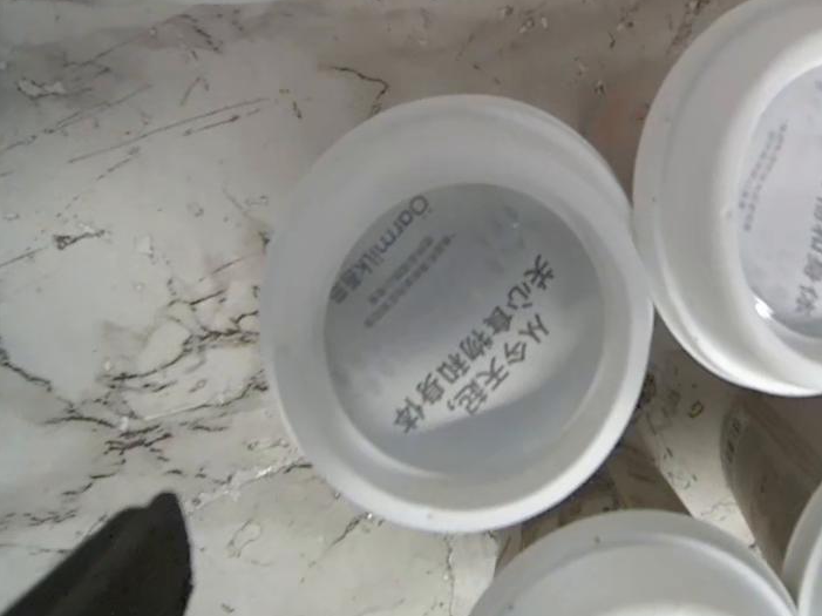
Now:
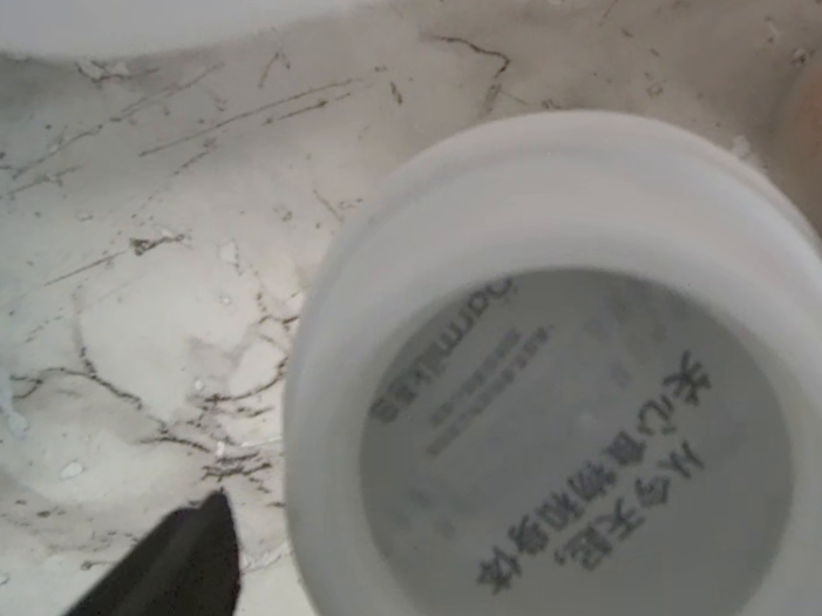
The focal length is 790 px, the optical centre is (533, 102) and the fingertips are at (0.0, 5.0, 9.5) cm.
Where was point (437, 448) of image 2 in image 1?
[373, 320]
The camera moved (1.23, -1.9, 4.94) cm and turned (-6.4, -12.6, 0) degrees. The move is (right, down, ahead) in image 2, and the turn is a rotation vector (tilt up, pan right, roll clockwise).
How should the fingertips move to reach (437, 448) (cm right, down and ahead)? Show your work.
Match in image 1: (373, 320)
Lens distortion: small
Corrected for the turn = (373, 320) rotated by (6.4, 12.6, 0) degrees = (551, 224)
Shift in y = 224 - 448 = -224 px
Pixels from centre = 224 - 102 = 122 px
Depth = (focal length * move down - pixels from centre * move ahead) / shift = (790 * (-1.9) - 122 * 4.94) / (-224) = (-1501 - 602.68) / (-224) = -2103.68 / (-224) = 9.4 cm
Right of the camera: about -1.1 cm
Down from the camera: about 3.8 cm
From the fingertips = (right, down, depth) - fingertips = (-1.1, 3.8, 9.4) - (0.0, 5.0, 9.5) = (-1.1, -1.2, -0.1) cm
Between the fingers? maybe
